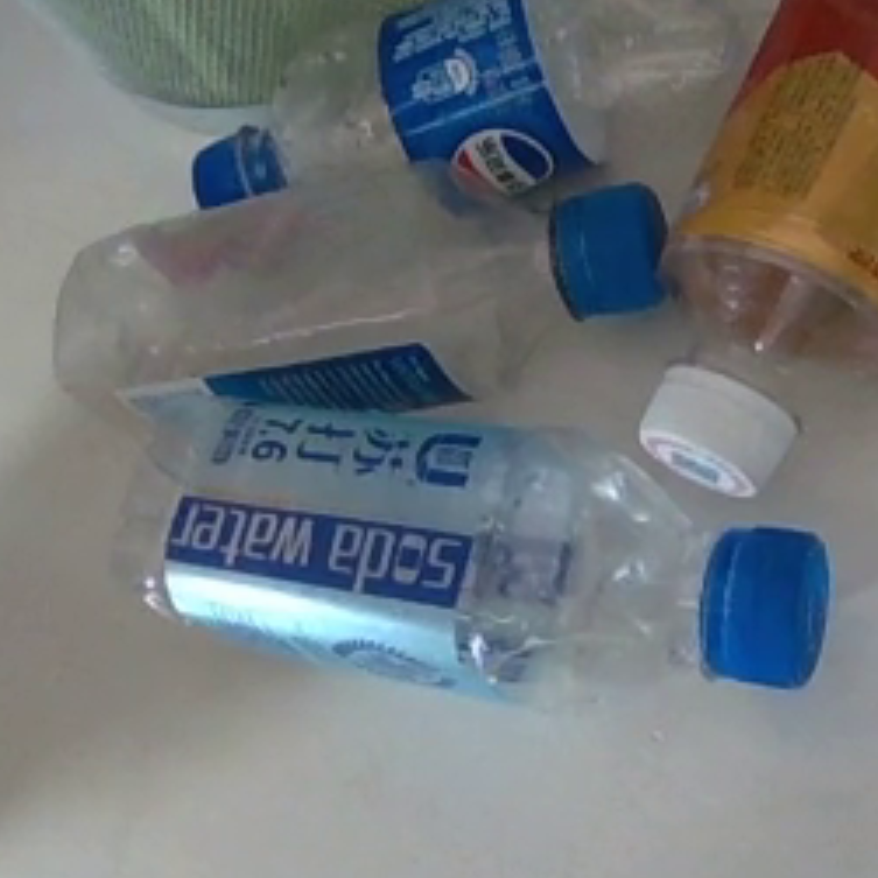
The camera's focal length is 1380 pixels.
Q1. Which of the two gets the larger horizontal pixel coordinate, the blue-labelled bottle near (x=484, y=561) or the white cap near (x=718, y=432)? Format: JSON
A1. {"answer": "the white cap"}

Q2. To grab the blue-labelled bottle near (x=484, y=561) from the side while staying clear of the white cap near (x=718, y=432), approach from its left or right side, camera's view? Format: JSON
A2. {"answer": "left"}

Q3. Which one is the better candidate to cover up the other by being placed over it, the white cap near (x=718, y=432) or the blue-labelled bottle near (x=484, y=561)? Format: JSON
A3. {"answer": "the blue-labelled bottle"}

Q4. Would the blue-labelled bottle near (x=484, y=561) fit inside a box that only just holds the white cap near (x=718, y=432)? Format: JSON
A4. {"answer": "no"}

